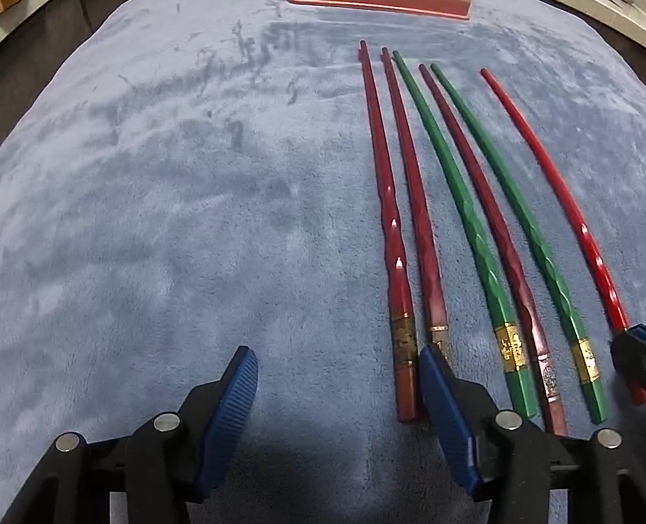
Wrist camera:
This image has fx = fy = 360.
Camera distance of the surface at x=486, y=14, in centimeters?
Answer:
Looks like 29.9 centimeters.
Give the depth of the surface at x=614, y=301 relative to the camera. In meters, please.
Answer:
Somewhere near 0.135 meters.
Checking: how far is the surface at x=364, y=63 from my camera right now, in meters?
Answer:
Its depth is about 0.215 meters.
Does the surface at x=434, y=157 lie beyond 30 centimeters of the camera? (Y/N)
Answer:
N
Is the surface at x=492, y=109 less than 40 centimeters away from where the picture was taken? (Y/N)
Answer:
Y
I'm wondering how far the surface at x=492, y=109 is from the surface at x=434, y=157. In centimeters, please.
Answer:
It comes to 7.5 centimeters.
